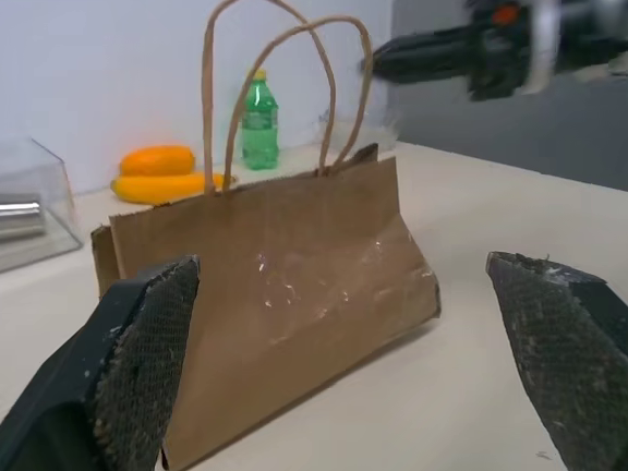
Which of these is closer to the viewer: the point at (167,336) or the bag at pixel (279,292)?
A. the bag at pixel (279,292)
B. the point at (167,336)
B
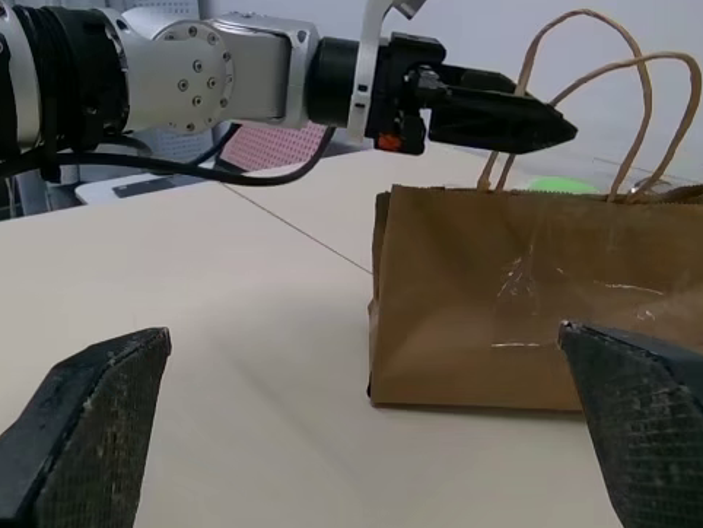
Which of these is closer to the viewer: the bag at pixel (549,305) or the point at (50,53)?
A. the bag at pixel (549,305)
B. the point at (50,53)
B
